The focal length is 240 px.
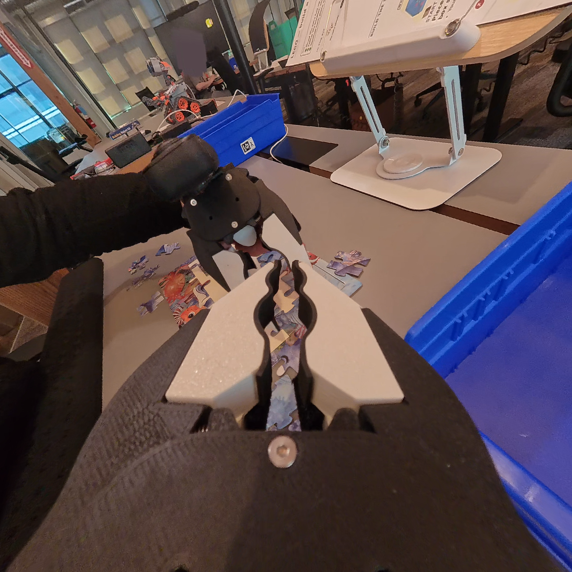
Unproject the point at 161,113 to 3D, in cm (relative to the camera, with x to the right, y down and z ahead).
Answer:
(-80.8, -112.1, 155.6)

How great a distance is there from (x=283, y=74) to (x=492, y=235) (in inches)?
110.40

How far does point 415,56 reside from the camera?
0.843ft

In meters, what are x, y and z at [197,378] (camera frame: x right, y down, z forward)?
(-0.025, 0.026, 0.068)

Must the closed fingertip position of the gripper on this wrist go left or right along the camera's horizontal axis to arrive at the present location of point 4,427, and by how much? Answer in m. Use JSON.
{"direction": "left", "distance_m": 0.324}

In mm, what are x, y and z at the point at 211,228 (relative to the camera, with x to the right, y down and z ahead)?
(-71, -55, 228)

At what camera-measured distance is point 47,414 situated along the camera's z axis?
0.302 m

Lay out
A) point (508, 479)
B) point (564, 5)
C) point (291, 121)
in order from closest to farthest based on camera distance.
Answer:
1. point (508, 479)
2. point (564, 5)
3. point (291, 121)

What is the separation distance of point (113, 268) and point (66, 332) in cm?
19.2

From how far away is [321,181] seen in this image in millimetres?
484

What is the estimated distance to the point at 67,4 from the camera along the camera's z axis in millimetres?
4686

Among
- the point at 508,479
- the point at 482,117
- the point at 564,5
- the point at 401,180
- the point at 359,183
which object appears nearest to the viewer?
the point at 508,479

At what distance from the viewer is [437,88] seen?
2134 millimetres

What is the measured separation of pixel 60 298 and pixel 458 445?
0.675 m

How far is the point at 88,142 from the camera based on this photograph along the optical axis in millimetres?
3721

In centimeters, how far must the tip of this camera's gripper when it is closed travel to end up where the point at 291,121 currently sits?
300.1

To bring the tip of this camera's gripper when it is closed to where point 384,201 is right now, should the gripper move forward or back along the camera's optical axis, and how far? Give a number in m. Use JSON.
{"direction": "forward", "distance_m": 0.224}

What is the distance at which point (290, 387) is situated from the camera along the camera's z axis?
24.1 centimetres

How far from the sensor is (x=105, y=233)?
1.099ft

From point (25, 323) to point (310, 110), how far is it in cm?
335.8

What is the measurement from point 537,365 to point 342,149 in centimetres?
51.8

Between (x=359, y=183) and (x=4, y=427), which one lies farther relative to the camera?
(x=359, y=183)

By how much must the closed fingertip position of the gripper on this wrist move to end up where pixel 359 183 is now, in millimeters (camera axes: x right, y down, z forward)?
(130, -166, 272)

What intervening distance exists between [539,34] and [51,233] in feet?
1.812

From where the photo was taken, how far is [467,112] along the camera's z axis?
160.6 centimetres

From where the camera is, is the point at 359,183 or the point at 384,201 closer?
the point at 384,201

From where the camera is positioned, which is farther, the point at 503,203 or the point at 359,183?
the point at 359,183
